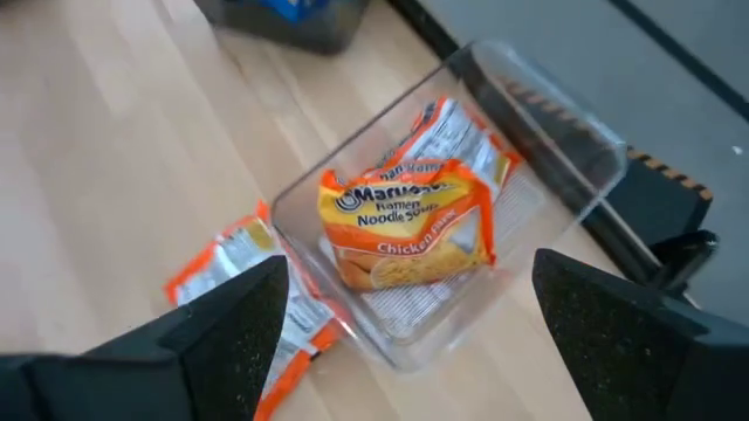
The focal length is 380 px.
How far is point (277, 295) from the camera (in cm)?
9.9
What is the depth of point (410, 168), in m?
0.292
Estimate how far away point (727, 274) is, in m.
1.169
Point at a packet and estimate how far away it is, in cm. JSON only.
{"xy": [406, 216], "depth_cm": 28.9}
